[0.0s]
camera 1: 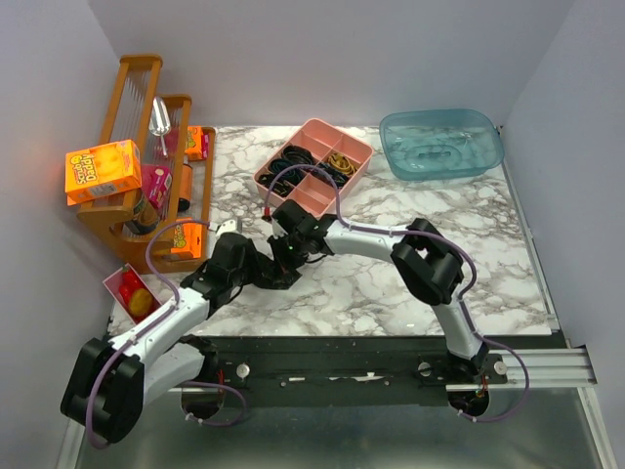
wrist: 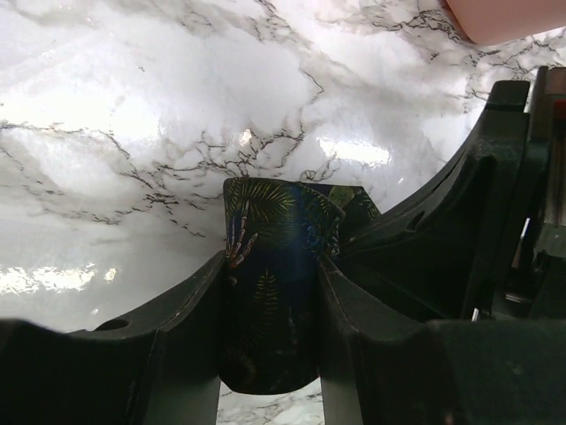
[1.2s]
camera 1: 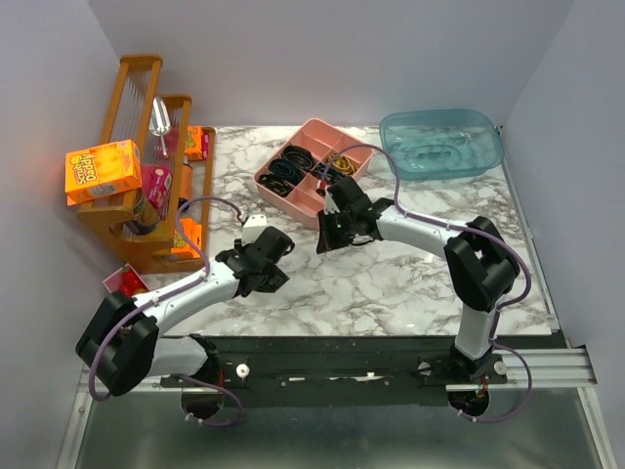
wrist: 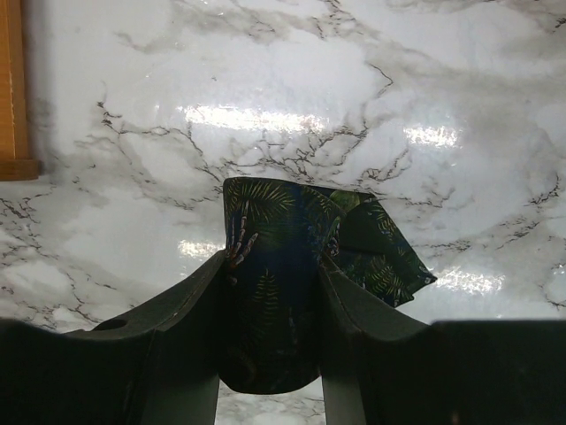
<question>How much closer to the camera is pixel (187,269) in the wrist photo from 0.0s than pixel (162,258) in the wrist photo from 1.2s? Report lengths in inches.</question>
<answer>1.1 inches</answer>
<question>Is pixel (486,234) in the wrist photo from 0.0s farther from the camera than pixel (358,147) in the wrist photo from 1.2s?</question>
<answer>no</answer>
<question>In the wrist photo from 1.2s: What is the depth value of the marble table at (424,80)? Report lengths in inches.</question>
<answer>6.9 inches</answer>
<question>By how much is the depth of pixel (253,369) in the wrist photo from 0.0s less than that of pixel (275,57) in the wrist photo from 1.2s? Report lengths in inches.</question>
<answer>2.8 inches</answer>
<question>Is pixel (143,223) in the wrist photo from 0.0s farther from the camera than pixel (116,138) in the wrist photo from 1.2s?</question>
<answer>no</answer>
